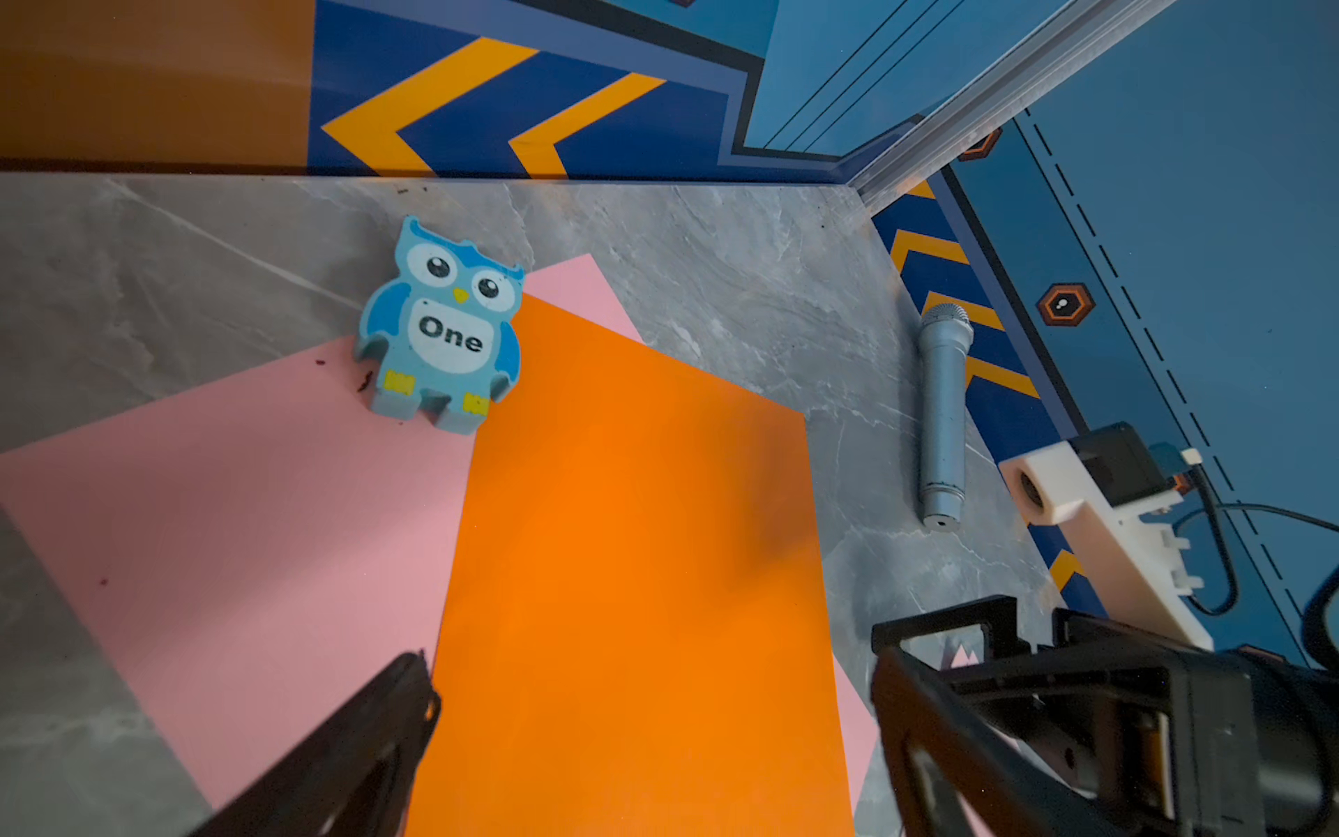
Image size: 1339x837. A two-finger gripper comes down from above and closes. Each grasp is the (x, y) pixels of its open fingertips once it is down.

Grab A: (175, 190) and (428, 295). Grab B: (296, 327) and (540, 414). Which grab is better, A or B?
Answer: B

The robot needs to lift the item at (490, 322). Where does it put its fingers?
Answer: [[332, 294], [534, 370]]

